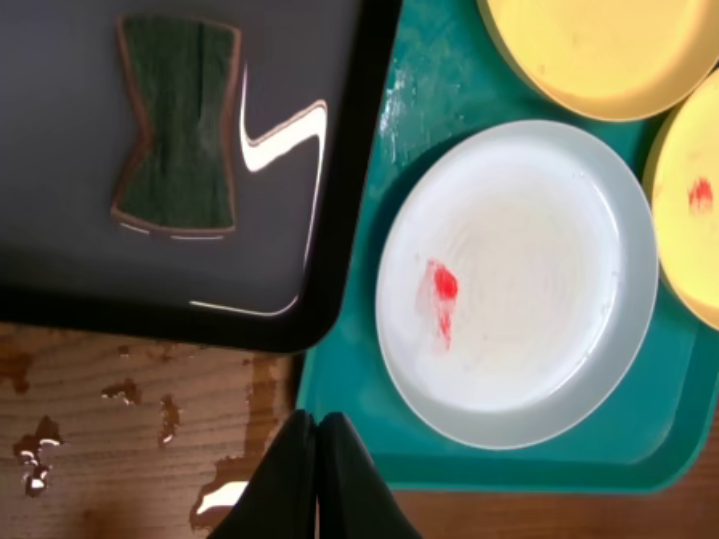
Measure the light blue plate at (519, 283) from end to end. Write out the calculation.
Actual size ≈ 19.1 cm
Opposite edges: (463, 444), (569, 126)
Size in pixels = sqrt((569 - 463)^2 + (444 - 126)^2) = 335 px
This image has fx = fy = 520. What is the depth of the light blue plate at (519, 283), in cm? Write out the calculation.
Distance = focal length * actual size / size in pixels = 520 * 19.1 / 335 = 29.6 cm
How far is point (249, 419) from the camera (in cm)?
27.9
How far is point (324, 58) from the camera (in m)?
0.258
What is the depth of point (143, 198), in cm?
22.0
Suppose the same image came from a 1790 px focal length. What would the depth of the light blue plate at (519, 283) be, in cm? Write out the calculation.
Distance = focal length * actual size / size in pixels = 1790 * 19.1 / 335 = 102.1 cm
